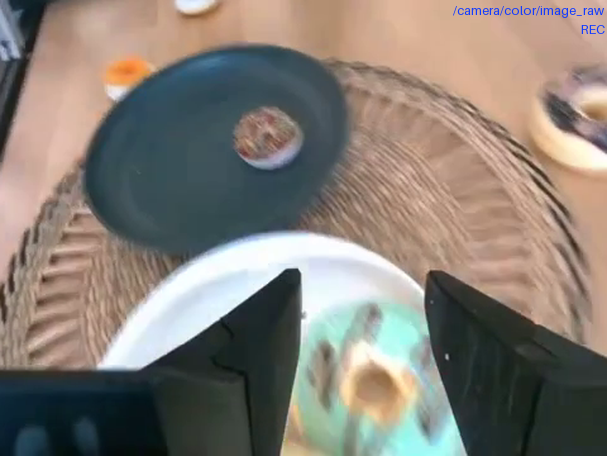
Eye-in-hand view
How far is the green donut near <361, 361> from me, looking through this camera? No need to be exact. 19 centimeters
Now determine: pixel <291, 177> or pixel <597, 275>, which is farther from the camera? Pixel <291, 177>
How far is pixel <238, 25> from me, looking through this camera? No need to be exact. 42 centimeters
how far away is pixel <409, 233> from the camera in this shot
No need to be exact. 26 centimeters
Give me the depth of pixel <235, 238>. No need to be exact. 26 centimeters
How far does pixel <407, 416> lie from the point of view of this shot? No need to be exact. 17 centimeters
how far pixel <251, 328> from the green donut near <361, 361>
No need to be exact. 13 centimeters
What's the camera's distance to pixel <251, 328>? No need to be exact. 7 centimeters
